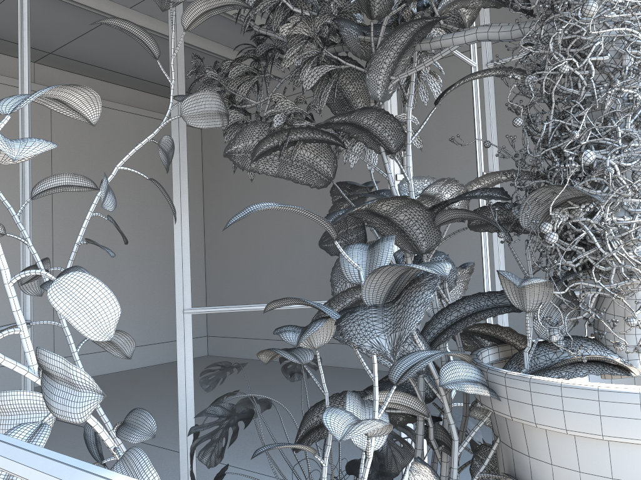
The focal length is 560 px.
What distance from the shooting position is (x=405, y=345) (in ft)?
3.52

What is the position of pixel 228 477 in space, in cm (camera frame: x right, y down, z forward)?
(-58, 151, 353)

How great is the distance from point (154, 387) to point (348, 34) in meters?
5.98

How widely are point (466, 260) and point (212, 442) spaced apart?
17.3 feet

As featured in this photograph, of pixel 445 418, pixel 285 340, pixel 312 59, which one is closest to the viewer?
pixel 285 340

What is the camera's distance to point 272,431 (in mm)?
4515

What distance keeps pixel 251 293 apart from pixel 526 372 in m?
7.65

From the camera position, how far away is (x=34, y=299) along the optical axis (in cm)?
697

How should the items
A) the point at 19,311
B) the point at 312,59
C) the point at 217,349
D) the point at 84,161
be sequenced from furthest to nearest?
the point at 217,349, the point at 84,161, the point at 312,59, the point at 19,311

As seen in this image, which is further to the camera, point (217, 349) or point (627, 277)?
point (217, 349)

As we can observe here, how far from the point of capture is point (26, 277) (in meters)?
1.05

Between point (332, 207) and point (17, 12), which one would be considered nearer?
point (332, 207)

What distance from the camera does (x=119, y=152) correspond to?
8056mm

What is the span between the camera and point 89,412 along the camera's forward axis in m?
0.53

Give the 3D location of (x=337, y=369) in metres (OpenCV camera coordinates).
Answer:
(0.22, 1.70, 7.25)

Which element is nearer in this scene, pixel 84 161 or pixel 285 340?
pixel 285 340

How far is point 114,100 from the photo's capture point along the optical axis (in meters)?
8.57

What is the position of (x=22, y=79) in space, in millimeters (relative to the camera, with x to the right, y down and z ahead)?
(-861, -463, 1602)

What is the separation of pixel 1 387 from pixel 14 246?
1.70 meters

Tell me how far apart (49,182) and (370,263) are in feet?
2.18

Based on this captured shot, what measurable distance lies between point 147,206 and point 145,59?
2117 millimetres

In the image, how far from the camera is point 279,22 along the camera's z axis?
5.03 feet

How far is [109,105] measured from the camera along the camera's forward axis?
7992 mm
